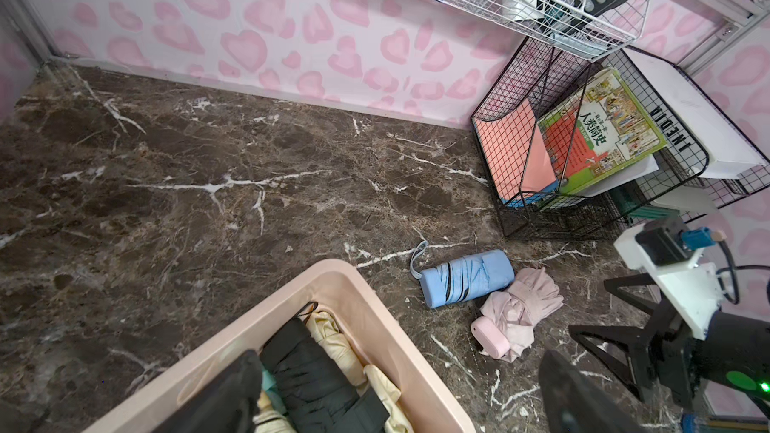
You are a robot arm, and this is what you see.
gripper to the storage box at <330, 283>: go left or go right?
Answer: left
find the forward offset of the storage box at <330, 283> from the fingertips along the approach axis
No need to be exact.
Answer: about 16 centimetres
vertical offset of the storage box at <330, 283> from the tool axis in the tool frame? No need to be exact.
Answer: 11 centimetres down
